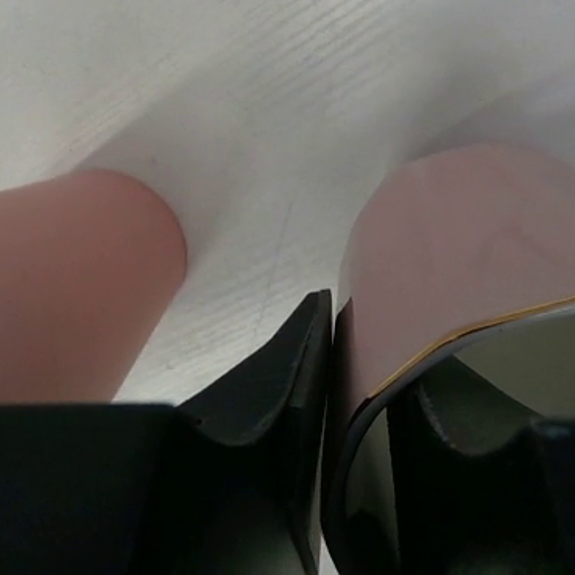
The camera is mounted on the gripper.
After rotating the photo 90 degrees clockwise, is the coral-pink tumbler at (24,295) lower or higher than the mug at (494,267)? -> higher
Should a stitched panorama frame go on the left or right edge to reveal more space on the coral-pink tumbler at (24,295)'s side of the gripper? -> left
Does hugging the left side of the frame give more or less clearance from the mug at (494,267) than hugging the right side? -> more
